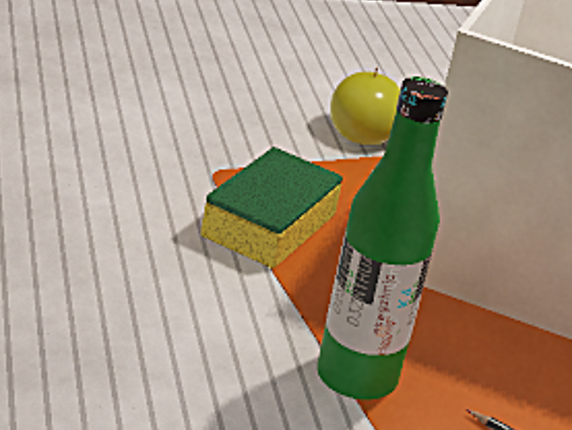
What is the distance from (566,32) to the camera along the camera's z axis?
1.167 meters

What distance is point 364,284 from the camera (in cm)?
87.1

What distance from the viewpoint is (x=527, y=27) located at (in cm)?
118.0

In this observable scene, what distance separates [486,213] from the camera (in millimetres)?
993

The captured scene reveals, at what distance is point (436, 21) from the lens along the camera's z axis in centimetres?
150.0

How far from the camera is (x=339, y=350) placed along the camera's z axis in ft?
2.973

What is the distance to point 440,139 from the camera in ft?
3.212

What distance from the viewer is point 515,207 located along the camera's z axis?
981 millimetres

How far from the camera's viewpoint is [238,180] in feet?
3.482
